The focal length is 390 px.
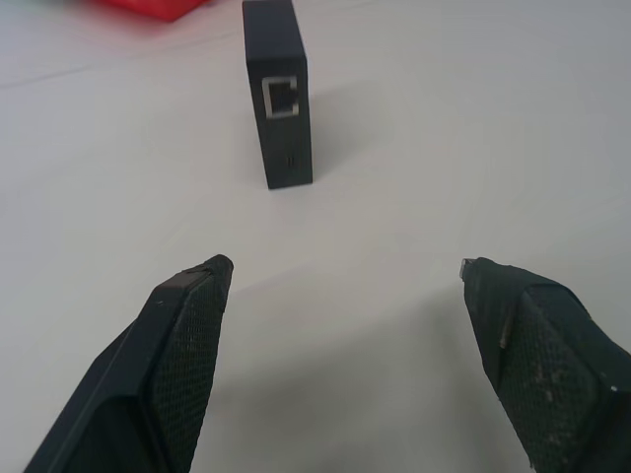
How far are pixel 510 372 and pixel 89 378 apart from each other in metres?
0.07

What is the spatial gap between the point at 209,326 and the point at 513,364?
61 millimetres

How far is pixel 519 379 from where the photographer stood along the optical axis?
7.2cm

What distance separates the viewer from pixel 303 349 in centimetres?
10.8

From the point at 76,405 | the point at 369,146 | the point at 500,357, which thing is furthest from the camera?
the point at 369,146

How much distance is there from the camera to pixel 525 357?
0.229 feet

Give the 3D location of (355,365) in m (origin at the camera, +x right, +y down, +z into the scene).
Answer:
(0.011, 0.035, 0.107)

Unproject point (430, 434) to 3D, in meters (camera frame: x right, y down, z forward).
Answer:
(0.027, 0.046, 0.090)

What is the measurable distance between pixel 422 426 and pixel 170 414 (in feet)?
0.19

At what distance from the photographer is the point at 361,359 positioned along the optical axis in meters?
0.11

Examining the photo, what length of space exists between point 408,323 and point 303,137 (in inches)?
3.12

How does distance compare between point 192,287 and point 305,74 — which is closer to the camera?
point 192,287

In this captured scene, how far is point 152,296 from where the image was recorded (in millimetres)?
73

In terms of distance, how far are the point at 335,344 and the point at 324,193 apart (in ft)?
0.22

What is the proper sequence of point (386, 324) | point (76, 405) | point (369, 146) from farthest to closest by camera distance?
1. point (369, 146)
2. point (386, 324)
3. point (76, 405)

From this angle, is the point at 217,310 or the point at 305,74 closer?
the point at 217,310

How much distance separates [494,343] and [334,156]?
4.34 inches

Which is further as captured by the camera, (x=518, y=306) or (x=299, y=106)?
(x=299, y=106)

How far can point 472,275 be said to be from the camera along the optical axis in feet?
0.31

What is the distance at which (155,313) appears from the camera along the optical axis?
68 mm

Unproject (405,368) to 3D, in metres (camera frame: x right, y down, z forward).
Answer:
(0.025, 0.035, 0.105)

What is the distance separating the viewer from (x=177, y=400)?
0.07 meters

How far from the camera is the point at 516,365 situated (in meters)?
0.07
